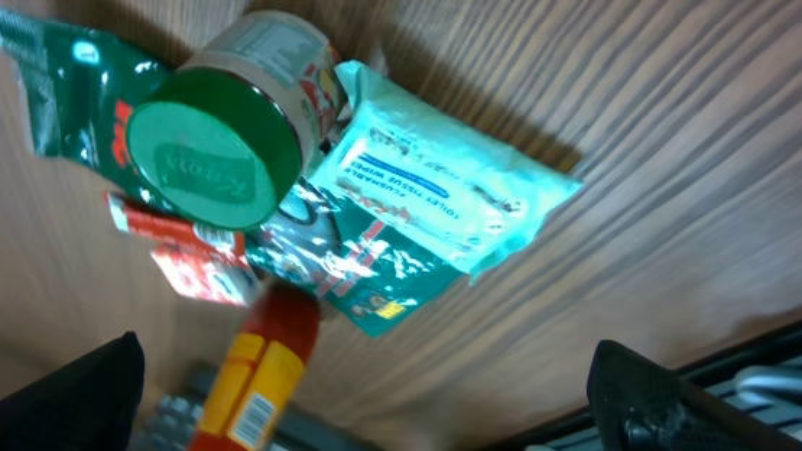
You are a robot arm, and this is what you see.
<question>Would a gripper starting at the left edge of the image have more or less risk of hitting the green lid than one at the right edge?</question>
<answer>More.</answer>
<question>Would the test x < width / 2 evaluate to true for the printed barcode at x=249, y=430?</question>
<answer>Yes.</answer>
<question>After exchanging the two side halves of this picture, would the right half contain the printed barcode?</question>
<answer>Yes.</answer>
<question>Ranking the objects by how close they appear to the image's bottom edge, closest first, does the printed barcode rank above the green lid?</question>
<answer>Yes.</answer>
